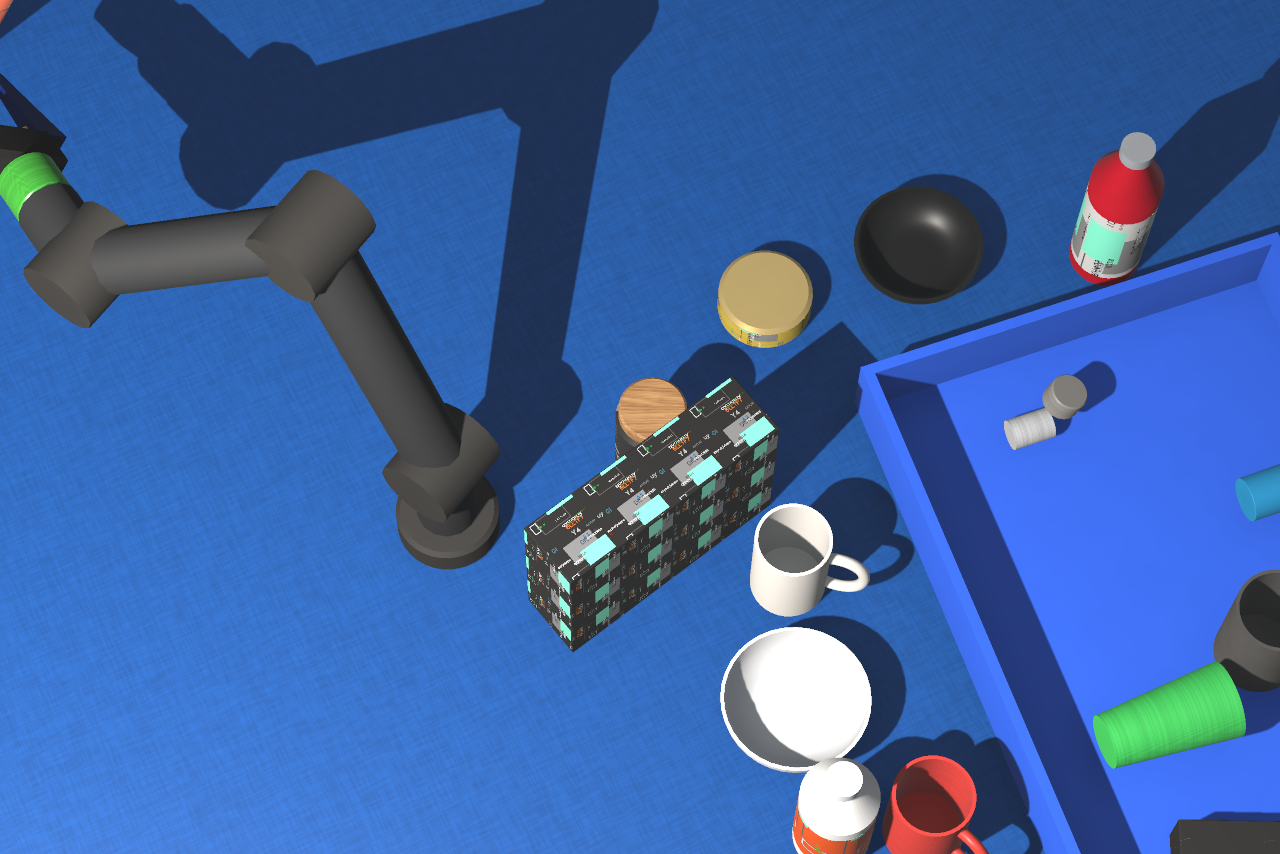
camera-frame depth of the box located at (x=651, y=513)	8 ft
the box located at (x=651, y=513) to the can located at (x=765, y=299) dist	1 ft
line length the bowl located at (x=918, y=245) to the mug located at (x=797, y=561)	1 ft
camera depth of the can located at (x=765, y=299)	9 ft
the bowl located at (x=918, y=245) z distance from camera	9 ft
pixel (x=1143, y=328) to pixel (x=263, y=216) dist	3 ft
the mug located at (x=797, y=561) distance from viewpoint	9 ft
